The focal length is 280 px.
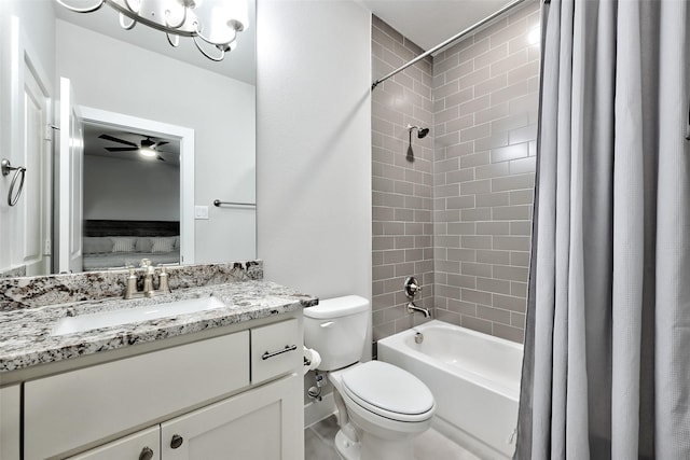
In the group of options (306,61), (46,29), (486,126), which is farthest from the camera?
(486,126)

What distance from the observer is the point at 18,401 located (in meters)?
0.60

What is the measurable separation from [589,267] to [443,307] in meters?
1.65

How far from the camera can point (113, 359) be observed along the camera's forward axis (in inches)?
27.6

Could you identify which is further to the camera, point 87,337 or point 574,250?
point 574,250

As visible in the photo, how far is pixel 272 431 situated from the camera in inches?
38.0

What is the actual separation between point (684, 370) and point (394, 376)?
103 cm

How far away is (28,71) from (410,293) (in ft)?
7.46

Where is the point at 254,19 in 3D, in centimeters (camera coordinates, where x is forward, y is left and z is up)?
(150, 48, 111)

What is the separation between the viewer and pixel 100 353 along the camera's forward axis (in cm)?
69

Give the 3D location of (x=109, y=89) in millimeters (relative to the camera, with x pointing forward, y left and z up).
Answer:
(1137, 943, 561)

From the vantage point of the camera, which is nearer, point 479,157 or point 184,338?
point 184,338

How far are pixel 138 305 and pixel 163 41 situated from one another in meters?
1.13

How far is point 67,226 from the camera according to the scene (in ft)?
3.53

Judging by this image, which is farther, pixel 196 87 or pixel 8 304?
pixel 196 87

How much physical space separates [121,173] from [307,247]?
3.08 feet

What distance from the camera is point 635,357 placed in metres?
0.74

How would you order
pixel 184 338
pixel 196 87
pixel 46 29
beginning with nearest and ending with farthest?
pixel 184 338
pixel 46 29
pixel 196 87

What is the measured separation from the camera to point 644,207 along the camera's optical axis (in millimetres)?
788

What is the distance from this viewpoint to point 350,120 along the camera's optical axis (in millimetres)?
1911

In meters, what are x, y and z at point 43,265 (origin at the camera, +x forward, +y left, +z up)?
(1.02, 1.08, -0.13)

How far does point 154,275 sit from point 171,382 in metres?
0.57

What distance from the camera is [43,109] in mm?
1028
